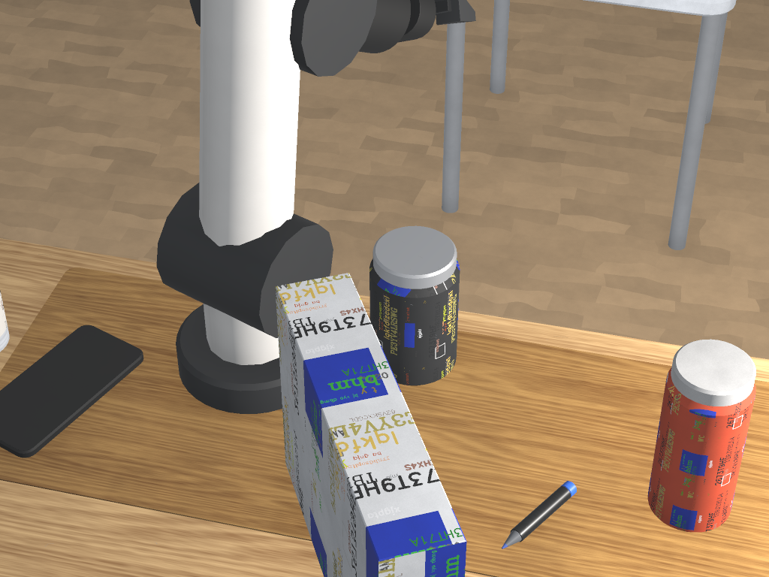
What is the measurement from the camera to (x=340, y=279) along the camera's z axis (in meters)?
1.152

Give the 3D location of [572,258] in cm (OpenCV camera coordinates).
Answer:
(30.4, -4.8, 249.7)

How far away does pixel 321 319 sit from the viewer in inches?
43.97

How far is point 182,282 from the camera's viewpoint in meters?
1.267

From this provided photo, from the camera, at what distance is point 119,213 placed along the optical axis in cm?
258.9

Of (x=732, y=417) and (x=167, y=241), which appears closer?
(x=732, y=417)

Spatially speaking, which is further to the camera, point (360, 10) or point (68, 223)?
point (68, 223)

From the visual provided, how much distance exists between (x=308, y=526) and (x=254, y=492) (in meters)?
0.062

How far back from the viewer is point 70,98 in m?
2.860

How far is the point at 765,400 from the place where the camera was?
4.350 feet

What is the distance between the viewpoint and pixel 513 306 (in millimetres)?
2405

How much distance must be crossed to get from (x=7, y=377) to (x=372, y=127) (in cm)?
151.6

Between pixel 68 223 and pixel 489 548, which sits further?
pixel 68 223

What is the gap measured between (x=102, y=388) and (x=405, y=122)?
1550 millimetres

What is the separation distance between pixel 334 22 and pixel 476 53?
184.1 centimetres

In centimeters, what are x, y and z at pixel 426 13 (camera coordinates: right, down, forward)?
(3.5, -23.1, 130.4)

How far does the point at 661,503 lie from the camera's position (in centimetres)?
120.2
